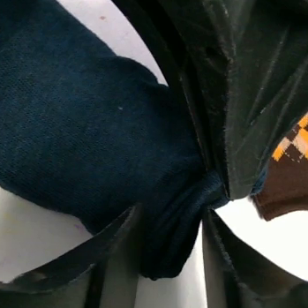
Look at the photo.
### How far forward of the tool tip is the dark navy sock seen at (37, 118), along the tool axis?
About 2.2 centimetres.

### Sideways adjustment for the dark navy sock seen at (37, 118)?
For the dark navy sock seen at (37, 118): 5.3 centimetres left.

